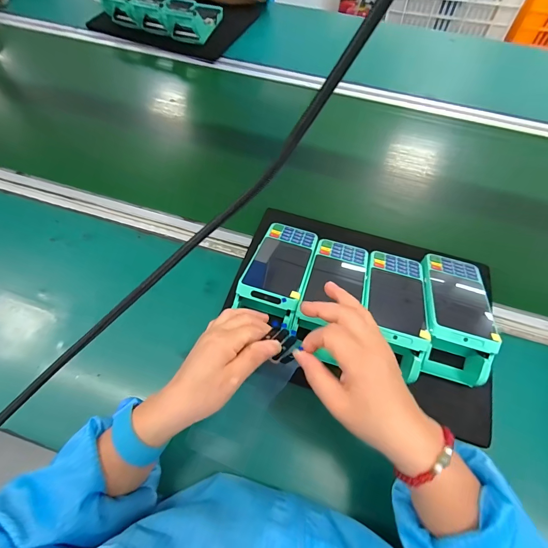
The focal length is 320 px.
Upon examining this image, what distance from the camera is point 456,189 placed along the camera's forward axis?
1.71m

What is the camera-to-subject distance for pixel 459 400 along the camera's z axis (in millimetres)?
388

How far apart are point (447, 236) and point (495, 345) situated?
5.888 ft

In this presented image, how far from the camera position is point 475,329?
45.4 centimetres

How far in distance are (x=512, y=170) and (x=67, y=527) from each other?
1884 mm

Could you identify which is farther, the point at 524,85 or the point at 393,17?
the point at 524,85

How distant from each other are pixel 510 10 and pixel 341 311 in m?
1.43

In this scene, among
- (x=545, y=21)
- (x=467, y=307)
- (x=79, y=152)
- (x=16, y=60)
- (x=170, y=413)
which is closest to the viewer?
(x=170, y=413)

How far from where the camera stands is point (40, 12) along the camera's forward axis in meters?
0.97

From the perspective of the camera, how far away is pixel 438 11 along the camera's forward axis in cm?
115.8

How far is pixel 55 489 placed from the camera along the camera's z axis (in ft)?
0.81

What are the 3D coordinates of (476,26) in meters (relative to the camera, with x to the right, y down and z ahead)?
(0.730, -0.890, 1.147)

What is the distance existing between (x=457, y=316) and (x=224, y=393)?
0.36m

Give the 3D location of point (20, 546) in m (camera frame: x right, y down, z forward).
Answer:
(-0.175, 0.189, 0.220)

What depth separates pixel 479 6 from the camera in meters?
1.10

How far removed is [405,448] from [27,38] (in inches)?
55.50

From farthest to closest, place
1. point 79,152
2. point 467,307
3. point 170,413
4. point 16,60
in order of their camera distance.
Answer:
1. point 79,152
2. point 16,60
3. point 467,307
4. point 170,413

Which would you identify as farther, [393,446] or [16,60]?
[16,60]

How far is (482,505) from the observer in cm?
23.2

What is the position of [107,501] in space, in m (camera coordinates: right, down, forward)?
(-0.133, 0.182, 0.256)

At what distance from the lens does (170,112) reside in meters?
1.83

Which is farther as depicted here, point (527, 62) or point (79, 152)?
point (527, 62)

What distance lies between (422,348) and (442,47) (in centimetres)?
177.2
